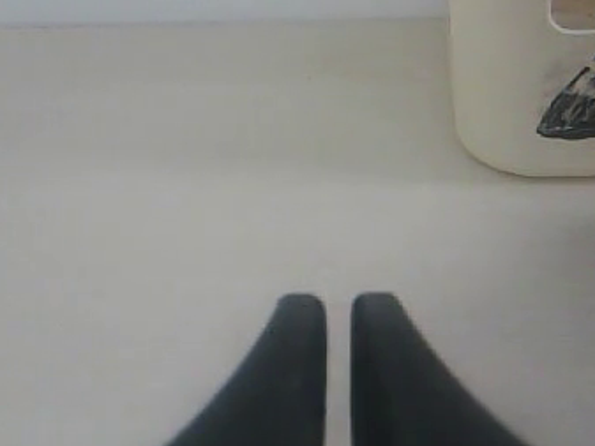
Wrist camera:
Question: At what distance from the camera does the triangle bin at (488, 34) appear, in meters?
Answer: Depth: 0.428 meters.

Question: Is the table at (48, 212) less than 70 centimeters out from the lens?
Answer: Yes.

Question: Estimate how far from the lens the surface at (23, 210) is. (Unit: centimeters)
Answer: The camera is 49.9 centimeters from the surface at (23, 210).

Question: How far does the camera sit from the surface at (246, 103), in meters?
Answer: Looks like 0.582 meters.

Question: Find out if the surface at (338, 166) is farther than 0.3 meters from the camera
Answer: Yes.

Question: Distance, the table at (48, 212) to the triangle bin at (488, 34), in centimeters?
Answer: ~25.9 centimeters

